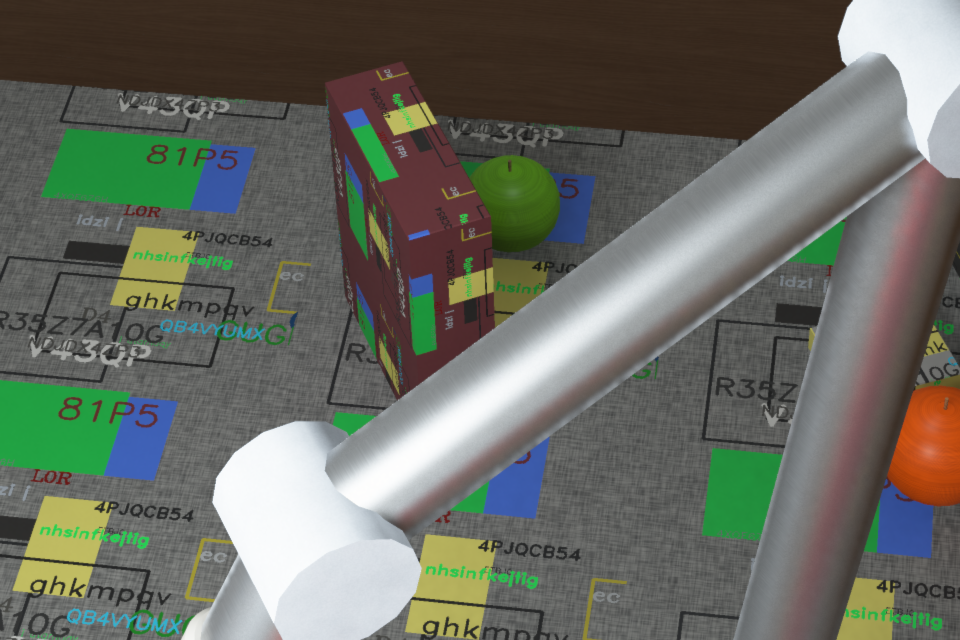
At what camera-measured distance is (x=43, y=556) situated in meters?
1.837

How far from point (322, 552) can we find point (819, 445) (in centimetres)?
26.2

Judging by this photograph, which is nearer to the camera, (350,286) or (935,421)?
(935,421)

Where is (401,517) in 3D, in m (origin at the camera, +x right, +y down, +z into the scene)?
(-0.031, 0.079, 1.055)

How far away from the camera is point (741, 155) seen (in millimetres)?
1051

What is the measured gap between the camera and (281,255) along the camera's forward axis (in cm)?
203.4

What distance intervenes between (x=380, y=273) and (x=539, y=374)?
0.814m

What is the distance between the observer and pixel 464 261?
5.806 feet

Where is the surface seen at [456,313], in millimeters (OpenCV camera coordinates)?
(-16, -4, 1802)

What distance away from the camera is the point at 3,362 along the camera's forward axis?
1.965 m

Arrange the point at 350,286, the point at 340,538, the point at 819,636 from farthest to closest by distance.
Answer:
the point at 350,286, the point at 819,636, the point at 340,538

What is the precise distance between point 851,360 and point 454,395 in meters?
0.193

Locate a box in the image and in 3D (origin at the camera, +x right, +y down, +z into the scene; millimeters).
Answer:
(407, 227), at (-48, -61, 1743)

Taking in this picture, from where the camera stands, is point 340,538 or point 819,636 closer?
point 340,538

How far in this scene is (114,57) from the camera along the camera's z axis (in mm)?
3372

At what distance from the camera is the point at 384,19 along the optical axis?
3408 millimetres

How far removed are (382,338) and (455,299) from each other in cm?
13.4

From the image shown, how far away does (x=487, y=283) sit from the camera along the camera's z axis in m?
1.793
